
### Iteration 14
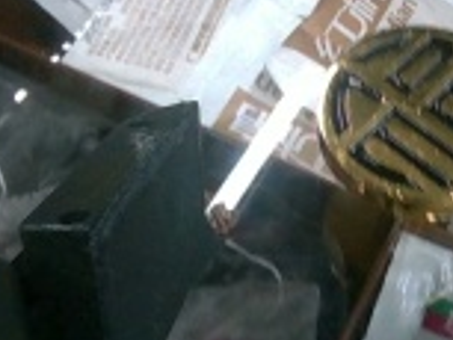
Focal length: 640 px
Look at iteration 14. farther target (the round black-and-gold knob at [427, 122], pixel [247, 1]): pixel [247, 1]

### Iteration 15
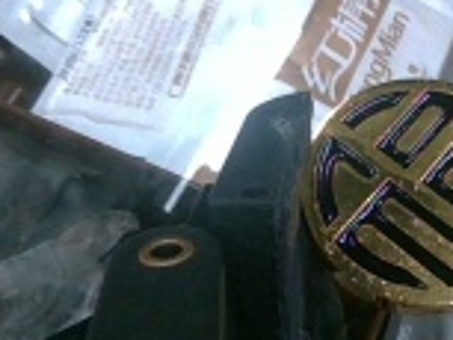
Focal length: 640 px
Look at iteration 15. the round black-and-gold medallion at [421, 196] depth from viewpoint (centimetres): 8

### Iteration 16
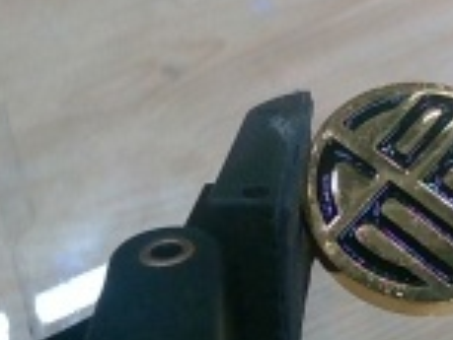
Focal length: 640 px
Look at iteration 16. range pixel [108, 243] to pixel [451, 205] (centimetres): 14
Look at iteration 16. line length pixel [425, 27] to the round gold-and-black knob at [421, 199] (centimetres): 17
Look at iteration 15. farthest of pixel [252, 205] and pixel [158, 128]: pixel [158, 128]
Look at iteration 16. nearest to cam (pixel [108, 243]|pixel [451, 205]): pixel [451, 205]
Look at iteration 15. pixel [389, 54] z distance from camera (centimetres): 17
